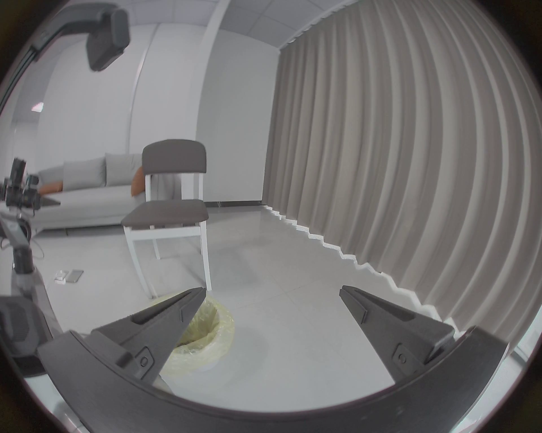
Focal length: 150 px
Prompt: How far is pixel (270, 204) from pixel (249, 313), in meters? Leave out the unit.
Response: 1.420

Prompt: What distance separates pixel (321, 123) from the camera, in meters? Leave out the unit.
Response: 1.059

Prompt: Estimate depth: pixel (185, 248). Use meters. Leave out the unit.
Response: 1.051

Prompt: What's the camera's distance to pixel (249, 313), in meters? Leave out the unit.
Response: 0.587

Prompt: From the viewpoint of this shot, is pixel (265, 200) under 5 meters away? Write 1 for yes and 0 for no.
Response: 1

